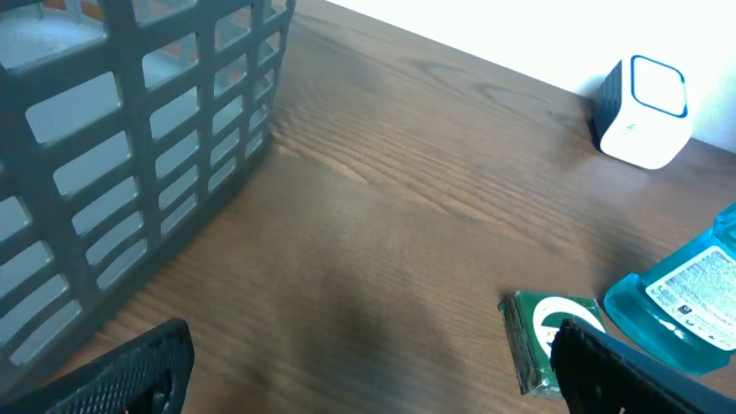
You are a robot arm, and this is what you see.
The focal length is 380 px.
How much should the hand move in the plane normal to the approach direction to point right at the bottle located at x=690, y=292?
The gripper should go 0.208 meters right and 0.083 meters down.
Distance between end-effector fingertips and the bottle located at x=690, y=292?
0.254 meters in a straight line.
